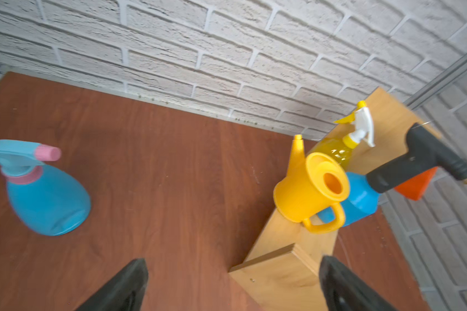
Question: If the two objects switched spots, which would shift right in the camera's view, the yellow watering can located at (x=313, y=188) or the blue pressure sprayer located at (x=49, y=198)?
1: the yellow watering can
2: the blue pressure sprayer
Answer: 2: the blue pressure sprayer

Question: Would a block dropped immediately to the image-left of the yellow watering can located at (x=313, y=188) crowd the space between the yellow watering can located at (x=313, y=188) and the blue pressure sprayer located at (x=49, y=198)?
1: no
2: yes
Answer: 2: yes

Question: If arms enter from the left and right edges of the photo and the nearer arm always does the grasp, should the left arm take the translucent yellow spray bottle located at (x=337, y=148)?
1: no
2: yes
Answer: 1: no

